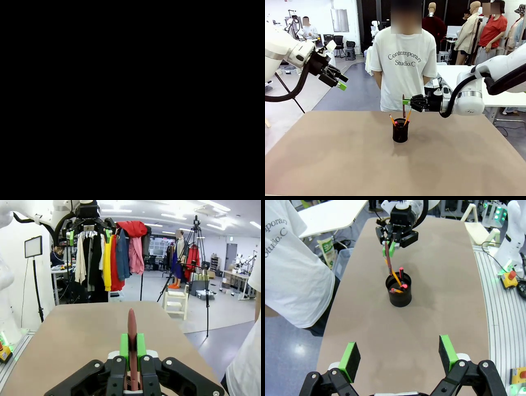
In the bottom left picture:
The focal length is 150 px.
Operator: Give the depth of the close pen at [131, 327] relative to the camera. Use a full sentence.
Robot: The close pen at [131, 327] sits 14 cm from the camera.
Operator: Give the depth of pixel [186, 346] relative to the camera. Use a full sentence.
Robot: Pixel [186, 346] sits 48 cm from the camera.
Operator: Give the depth of pixel [11, 241] relative to the camera. Use a full sentence.
Robot: Pixel [11, 241] sits 91 cm from the camera.
Operator: Give the depth of pixel [51, 317] relative to the camera. Use a full sentence.
Robot: Pixel [51, 317] sits 65 cm from the camera.
Operator: Give the depth of pixel [244, 334] relative to the camera. Use a full sentence.
Robot: Pixel [244, 334] sits 208 cm from the camera.
